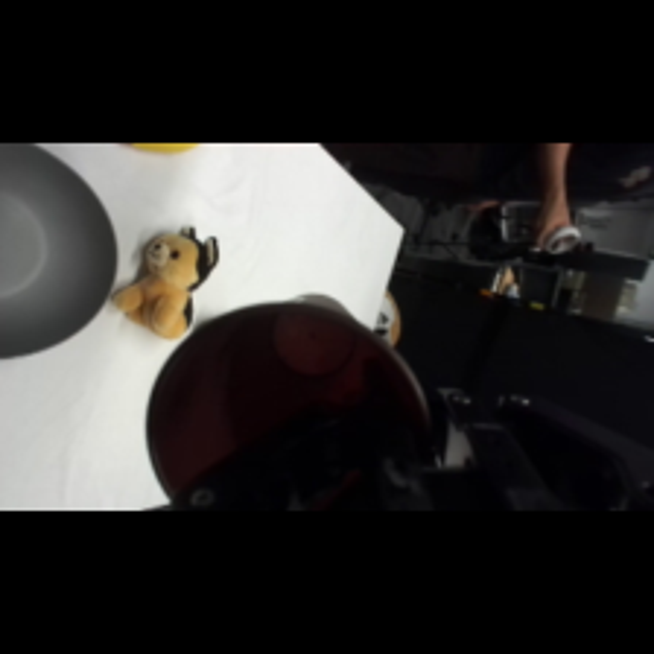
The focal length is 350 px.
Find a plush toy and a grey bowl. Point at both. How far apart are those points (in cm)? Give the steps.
Plush toy: pixel (179, 267), depth ≈ 38.6 cm
Grey bowl: pixel (56, 240), depth ≈ 33.6 cm
Difference in the image plane ≈ 9.7 cm
Depth difference = 38.6 − 33.6 = 5.0 cm
Distance = √(difference in the image plane² + depth difference²) = √(9.7² + 5.0²) = 10.9 cm
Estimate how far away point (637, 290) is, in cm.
384.0
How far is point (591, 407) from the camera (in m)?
1.785
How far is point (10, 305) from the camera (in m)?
0.321
